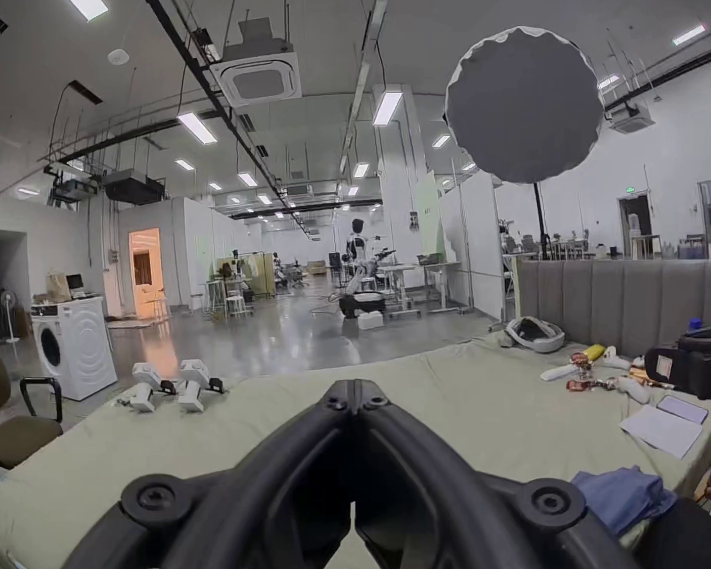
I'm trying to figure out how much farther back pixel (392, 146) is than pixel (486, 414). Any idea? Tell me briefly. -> Relative to the camera, pixel (392, 146) is deeper than pixel (486, 414) by 5.69 m.
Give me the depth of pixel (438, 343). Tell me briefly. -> The camera sees pixel (438, 343) at a depth of 2.88 m.
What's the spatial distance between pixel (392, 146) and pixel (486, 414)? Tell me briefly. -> distance from pixel (392, 146) to pixel (486, 414) is roughly 6.82 m
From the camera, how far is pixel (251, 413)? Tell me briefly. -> Pixel (251, 413) is at a depth of 0.87 m.
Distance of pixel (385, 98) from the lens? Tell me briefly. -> Pixel (385, 98) lies at roughly 3.94 m from the camera.
